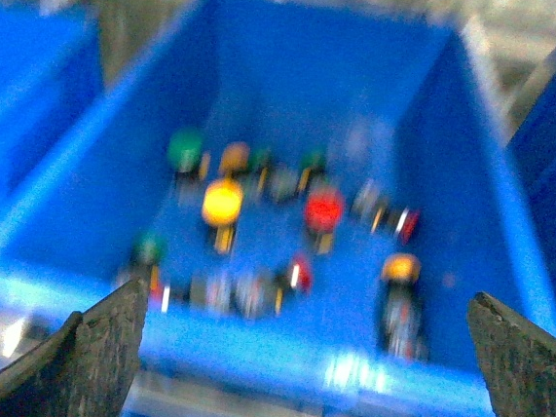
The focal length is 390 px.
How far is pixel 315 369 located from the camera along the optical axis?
202mm

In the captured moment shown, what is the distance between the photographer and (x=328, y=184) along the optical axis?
513 mm

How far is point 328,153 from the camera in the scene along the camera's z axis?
22.17 inches

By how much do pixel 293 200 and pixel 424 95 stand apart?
269 millimetres

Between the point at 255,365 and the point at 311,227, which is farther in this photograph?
the point at 311,227

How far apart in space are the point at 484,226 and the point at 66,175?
1.069 feet

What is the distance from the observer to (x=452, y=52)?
0.531 metres

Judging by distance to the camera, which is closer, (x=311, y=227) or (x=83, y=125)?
(x=83, y=125)

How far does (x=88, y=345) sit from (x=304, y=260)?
0.353m

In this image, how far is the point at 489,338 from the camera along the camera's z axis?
0.095 meters

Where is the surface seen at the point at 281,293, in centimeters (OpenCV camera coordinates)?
(0.4, 8.3, 37.9)

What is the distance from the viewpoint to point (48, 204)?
0.859ft

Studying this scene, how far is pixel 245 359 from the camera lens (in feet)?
0.658

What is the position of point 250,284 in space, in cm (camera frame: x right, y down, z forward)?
(-2.6, 7.3, 37.2)

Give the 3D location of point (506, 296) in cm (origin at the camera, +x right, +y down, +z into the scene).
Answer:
(15.3, 5.9, 26.2)

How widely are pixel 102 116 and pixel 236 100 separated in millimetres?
333

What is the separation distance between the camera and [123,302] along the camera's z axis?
3.50 inches

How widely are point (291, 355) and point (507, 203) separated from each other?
21.2 cm

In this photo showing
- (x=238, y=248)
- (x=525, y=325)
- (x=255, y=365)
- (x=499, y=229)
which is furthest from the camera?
(x=238, y=248)

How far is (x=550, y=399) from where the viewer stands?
0.254 feet

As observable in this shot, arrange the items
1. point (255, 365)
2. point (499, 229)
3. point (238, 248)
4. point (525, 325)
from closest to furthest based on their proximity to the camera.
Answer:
1. point (525, 325)
2. point (255, 365)
3. point (499, 229)
4. point (238, 248)

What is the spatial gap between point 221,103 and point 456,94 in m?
0.339

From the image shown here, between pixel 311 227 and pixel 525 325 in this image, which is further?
pixel 311 227
